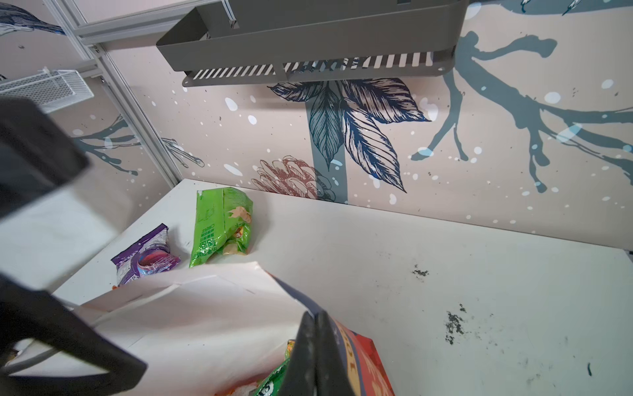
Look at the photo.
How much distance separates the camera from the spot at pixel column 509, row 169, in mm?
410 mm
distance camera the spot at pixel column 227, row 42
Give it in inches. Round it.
11 in
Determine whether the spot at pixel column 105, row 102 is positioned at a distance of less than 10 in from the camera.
no
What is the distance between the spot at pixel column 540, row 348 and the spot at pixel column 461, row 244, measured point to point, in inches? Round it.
7 in
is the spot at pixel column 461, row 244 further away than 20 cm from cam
yes
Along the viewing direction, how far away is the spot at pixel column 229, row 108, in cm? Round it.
56 cm
